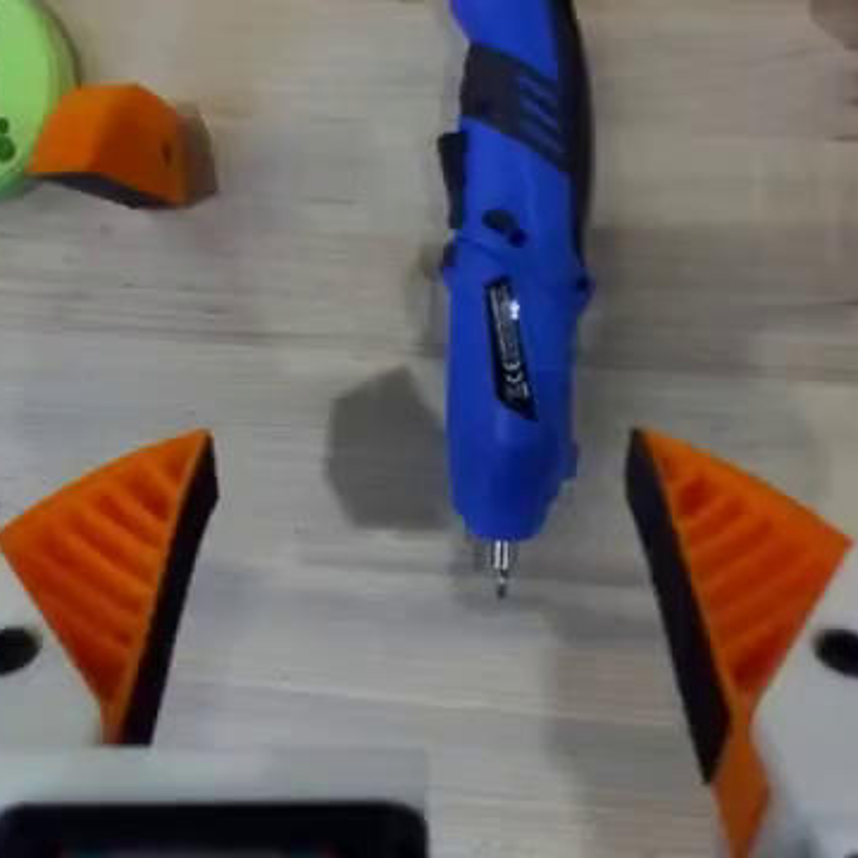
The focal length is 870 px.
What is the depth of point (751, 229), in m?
0.337
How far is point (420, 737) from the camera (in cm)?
37.3
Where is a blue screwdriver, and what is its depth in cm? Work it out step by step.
Location: (513, 153)
Opposite edges: (449, 299), (587, 299)
Apparent span = 587 - 449 = 138 px
Physical span: about 5.0 cm
Distance = focal length * physical span / apparent span = 870 * 5.0 / 138 = 31.5 cm
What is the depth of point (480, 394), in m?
0.311
